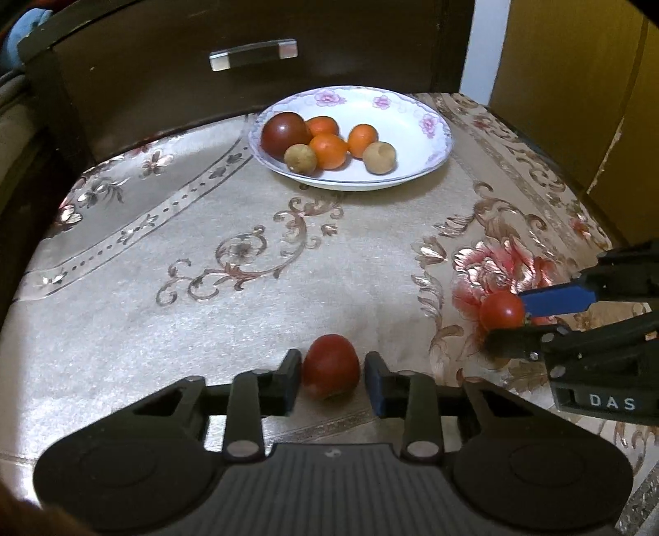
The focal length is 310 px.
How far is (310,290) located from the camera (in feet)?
0.633

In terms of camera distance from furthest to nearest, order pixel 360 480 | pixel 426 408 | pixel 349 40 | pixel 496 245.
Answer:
pixel 349 40, pixel 496 245, pixel 426 408, pixel 360 480

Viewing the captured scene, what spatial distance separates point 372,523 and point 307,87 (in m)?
0.376

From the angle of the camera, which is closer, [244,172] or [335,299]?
[335,299]

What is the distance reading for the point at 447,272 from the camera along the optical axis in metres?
0.197

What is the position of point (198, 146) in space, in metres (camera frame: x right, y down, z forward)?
(-0.141, -0.148, 0.281)

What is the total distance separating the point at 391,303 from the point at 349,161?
0.453 ft

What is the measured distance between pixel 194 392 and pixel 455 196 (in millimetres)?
239

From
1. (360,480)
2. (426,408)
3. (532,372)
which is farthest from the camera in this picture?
(532,372)

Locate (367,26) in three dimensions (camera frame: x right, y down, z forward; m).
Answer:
(0.040, -0.288, 0.248)

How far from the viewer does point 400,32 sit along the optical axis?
258 millimetres

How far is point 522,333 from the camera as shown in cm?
13.5

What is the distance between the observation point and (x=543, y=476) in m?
0.042

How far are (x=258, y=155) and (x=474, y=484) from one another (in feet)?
0.783

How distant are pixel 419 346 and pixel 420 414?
0.328 ft

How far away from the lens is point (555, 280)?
0.615 feet

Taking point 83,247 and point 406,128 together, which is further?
point 406,128

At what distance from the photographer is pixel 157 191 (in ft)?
0.821

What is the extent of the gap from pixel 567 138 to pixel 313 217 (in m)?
0.754

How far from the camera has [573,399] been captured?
0.292 feet

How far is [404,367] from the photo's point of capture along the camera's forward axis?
164 millimetres

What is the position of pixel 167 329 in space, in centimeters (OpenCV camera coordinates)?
(-10.5, 2.8, 17.6)
